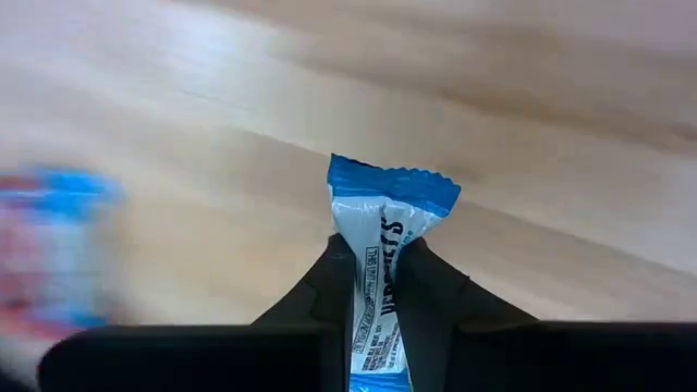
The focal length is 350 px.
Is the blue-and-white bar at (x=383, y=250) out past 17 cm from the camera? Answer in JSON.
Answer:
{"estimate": false}
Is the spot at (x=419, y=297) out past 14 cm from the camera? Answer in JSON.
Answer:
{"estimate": false}
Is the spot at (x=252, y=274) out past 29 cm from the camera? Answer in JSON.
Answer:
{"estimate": false}
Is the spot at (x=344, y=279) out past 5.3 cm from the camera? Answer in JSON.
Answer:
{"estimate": true}
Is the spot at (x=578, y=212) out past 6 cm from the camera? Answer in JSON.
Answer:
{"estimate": true}
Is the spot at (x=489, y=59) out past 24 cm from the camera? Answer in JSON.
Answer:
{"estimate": false}
